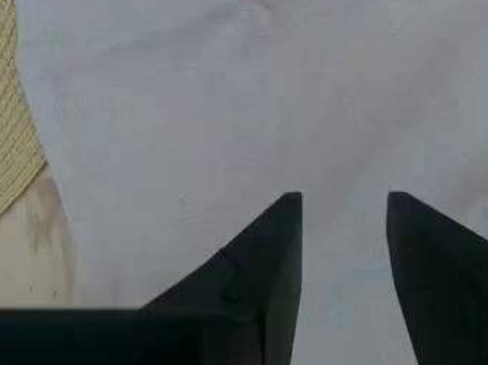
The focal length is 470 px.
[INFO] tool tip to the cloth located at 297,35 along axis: 10.9 centimeters
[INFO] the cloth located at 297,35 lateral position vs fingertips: Left 1.0 centimeters
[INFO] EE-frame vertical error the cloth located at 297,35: Up 2.1 centimeters
